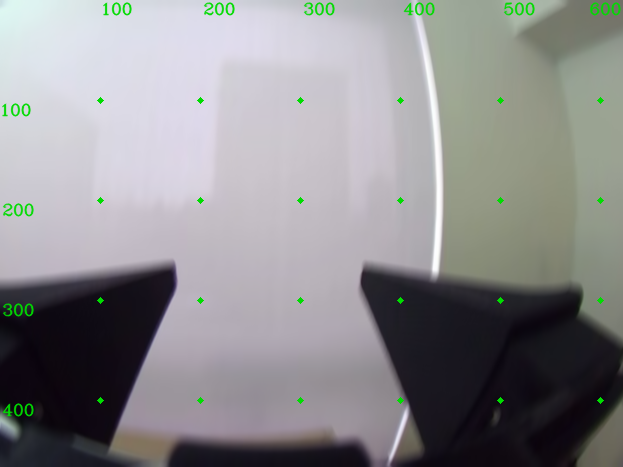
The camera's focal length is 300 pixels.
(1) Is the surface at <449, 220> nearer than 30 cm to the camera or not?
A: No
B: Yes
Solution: A
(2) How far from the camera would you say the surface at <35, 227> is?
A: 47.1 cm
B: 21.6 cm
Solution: A
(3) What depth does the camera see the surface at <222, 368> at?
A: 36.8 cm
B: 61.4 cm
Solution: B
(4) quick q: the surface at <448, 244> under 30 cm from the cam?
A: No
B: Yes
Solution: A
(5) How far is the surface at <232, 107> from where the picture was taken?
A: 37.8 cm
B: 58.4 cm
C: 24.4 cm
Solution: B
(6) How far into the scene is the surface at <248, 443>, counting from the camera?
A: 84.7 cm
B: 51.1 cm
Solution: B
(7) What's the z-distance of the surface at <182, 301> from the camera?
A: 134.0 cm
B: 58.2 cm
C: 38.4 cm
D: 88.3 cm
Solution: B
